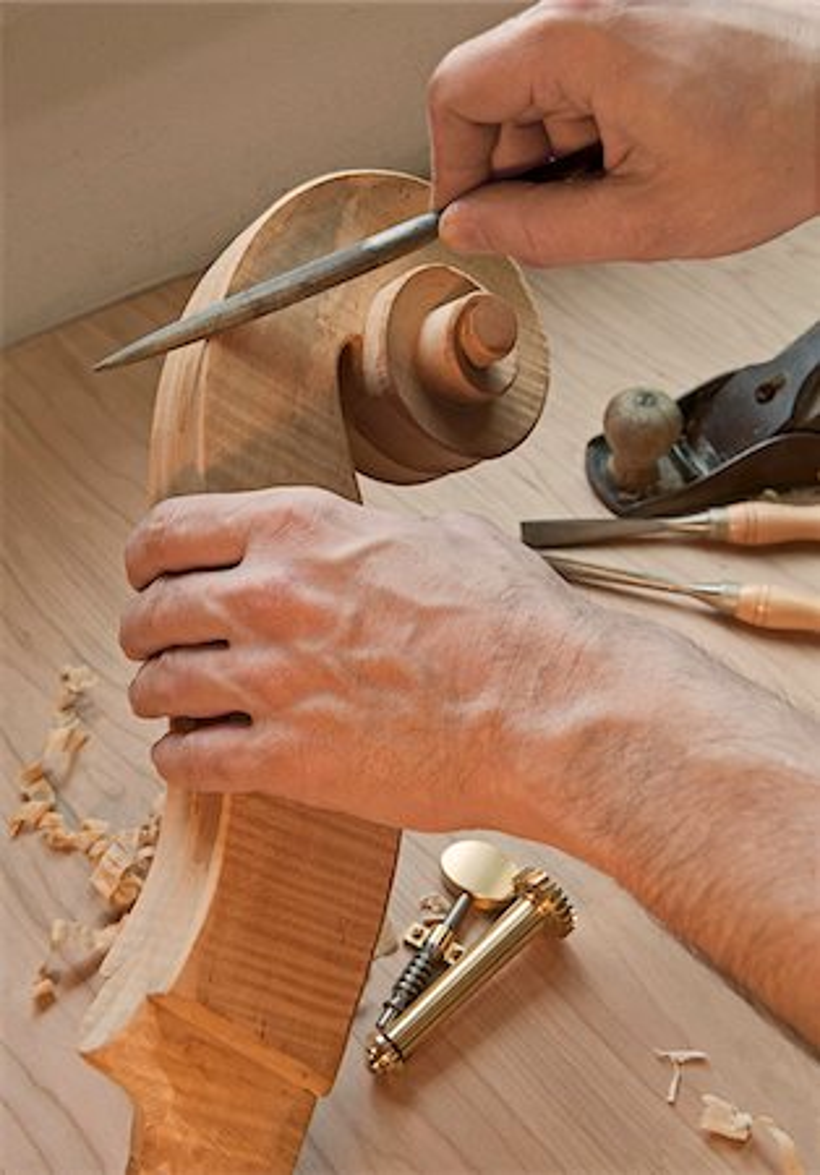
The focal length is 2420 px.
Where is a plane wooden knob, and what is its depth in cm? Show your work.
Position in the image: (641, 437)
Edge pixels: (628, 492), (648, 390)
Span in pixels = √((648 − 628)² + (492 − 390)²) = 104 px
Actual span ≈ 4.5 cm
Depth = focal length × actual span / span in pixels = 2420 × 4.5 / 104 = 104.7 cm
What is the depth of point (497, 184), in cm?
83.7
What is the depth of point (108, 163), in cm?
111.7
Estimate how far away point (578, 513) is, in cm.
106.8
